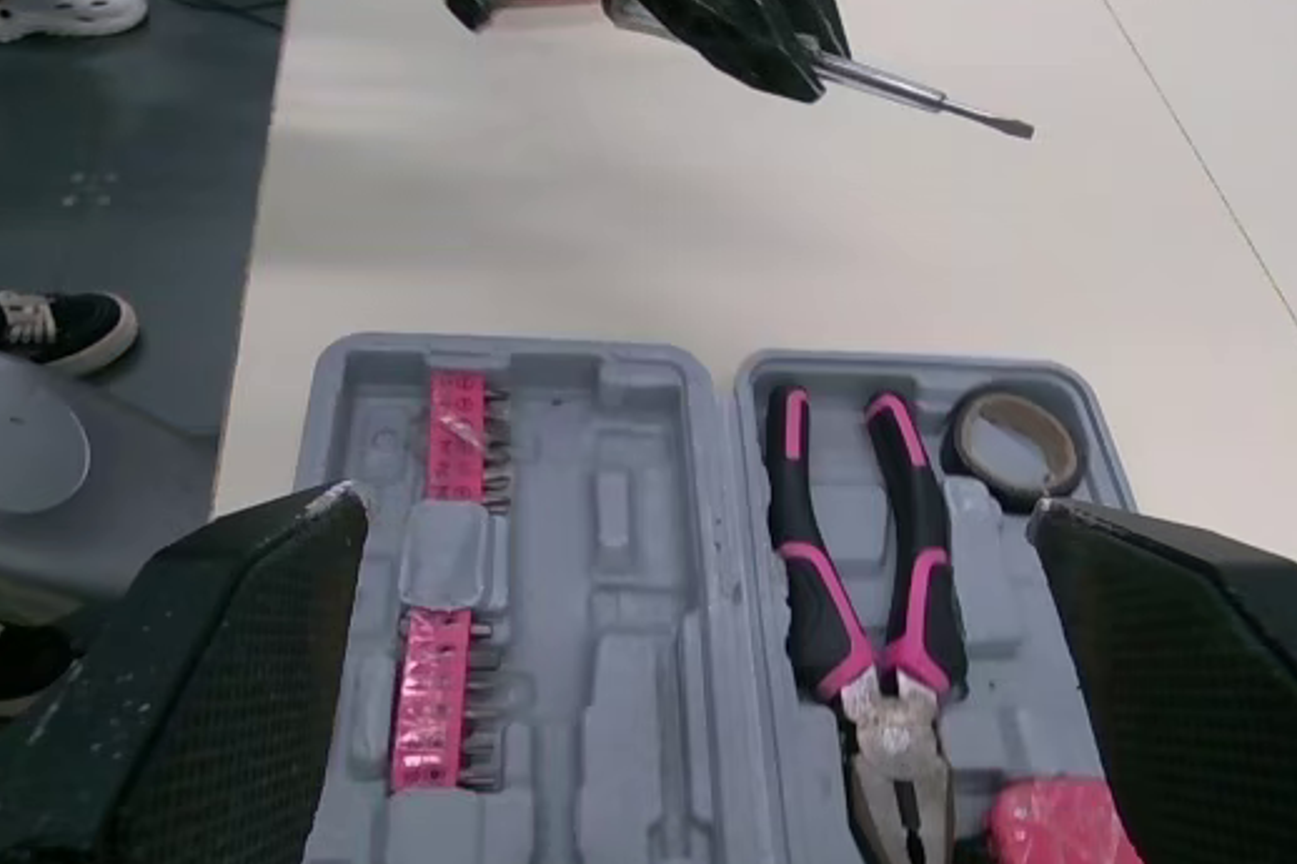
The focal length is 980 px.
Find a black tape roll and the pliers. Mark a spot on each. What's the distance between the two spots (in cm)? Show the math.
Black tape roll: pixel (1000, 406), depth: about 31.4 cm
Pliers: pixel (890, 694), depth: about 26.0 cm
Gap in the image plane: about 9.4 cm
Depth gap = 31.4 - 26.0 = 5.4 cm
Total distance = sqrt(gap in the image plane^2 + depth gap^2) = sqrt(9.4^2 + 5.4^2) = 10.8 cm
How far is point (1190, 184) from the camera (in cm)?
41.3
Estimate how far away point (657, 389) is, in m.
0.298
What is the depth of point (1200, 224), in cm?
40.0
